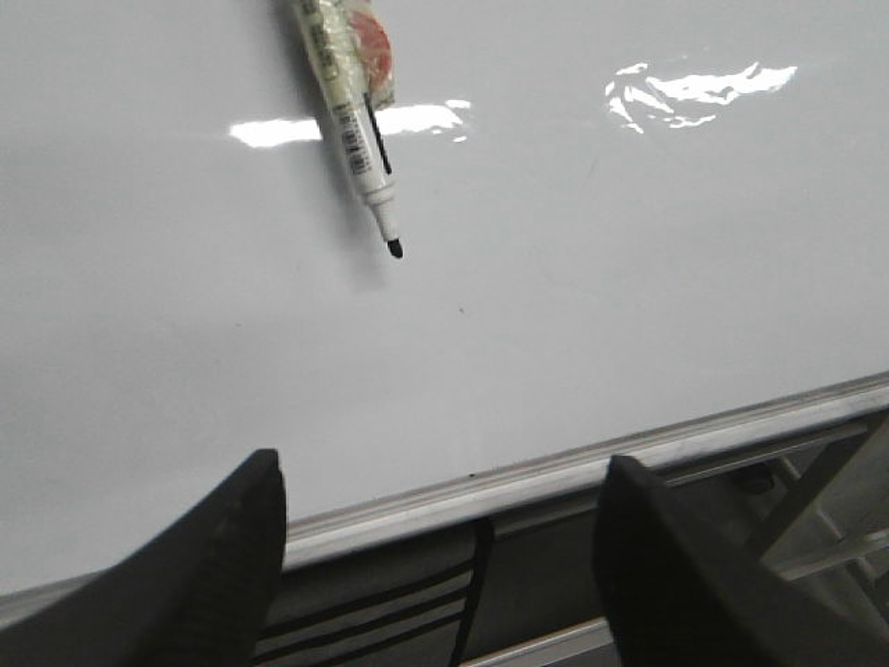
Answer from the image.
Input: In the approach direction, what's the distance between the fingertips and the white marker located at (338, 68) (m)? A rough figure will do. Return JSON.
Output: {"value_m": 0.14}
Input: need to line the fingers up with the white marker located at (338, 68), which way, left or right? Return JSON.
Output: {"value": "left"}
